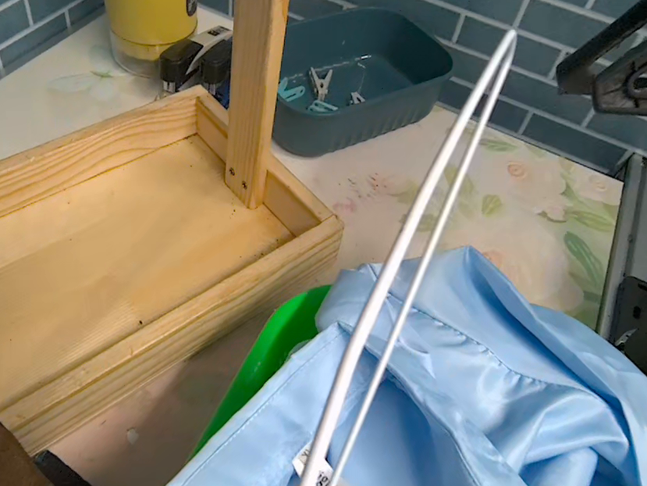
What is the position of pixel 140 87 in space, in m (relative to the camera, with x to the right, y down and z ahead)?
(-0.232, -0.179, 0.638)

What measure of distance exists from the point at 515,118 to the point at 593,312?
302 millimetres

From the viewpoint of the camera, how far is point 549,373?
1.035ft

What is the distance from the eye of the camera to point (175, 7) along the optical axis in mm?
596

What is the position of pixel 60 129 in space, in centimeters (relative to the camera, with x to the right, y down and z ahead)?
(-30.0, -11.9, 56.8)

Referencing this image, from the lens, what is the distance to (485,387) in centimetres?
29.8

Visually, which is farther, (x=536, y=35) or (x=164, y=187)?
(x=536, y=35)

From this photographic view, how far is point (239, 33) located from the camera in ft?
1.386

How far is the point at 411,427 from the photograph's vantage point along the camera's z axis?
278mm

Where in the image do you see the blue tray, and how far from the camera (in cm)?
(392, 108), 63.0 cm

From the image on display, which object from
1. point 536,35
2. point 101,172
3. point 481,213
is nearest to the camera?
point 101,172

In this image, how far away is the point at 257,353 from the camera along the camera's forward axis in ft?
1.103

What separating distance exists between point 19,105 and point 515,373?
1.905ft

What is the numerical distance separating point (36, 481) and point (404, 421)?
22.2 centimetres

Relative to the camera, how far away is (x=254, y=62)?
1.399 ft

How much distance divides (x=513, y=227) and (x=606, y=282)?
0.103 meters

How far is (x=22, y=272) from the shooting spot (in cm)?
43.8

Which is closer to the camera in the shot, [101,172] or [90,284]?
[90,284]
